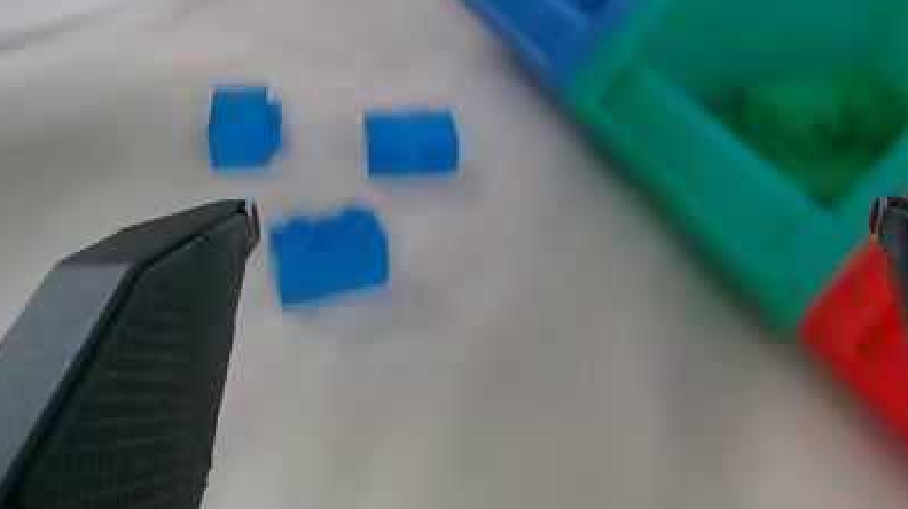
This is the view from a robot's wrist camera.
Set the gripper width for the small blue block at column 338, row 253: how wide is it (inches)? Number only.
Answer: 0.8
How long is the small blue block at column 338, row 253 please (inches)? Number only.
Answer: 1.2
